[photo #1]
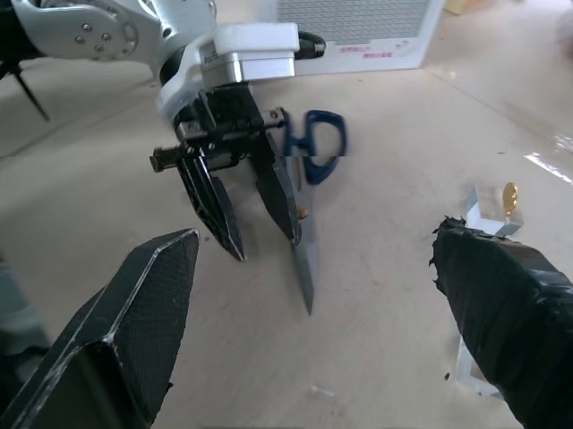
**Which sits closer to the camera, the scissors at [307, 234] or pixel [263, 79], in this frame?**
Closer: pixel [263, 79]

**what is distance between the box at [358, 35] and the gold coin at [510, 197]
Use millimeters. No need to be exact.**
192 mm or so.

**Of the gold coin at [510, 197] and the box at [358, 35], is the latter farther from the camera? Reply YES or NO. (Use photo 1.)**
YES

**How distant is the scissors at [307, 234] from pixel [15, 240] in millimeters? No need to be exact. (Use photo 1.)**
I get 194 mm.

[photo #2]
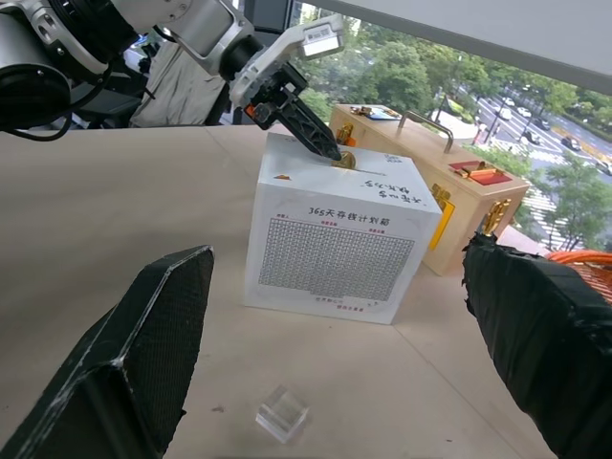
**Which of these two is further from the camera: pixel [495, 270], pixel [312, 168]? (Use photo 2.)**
Pixel [312, 168].

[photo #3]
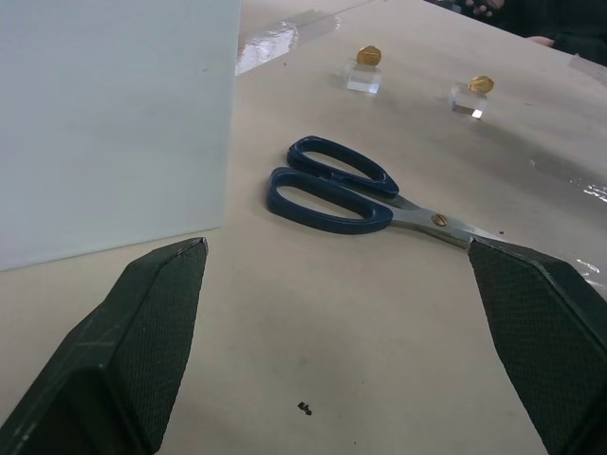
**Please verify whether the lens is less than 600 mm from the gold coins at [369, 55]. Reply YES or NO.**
YES

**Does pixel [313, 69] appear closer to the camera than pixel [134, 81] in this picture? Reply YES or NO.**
NO

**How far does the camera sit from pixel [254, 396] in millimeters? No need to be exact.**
That's 132 mm.

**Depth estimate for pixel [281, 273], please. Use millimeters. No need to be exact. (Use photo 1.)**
It's 226 mm away.

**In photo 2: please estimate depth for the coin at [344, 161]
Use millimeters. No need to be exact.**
Close to 386 mm.

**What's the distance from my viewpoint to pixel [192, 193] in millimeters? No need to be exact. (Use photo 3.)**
About 176 mm.

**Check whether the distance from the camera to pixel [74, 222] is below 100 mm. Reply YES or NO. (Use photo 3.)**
NO

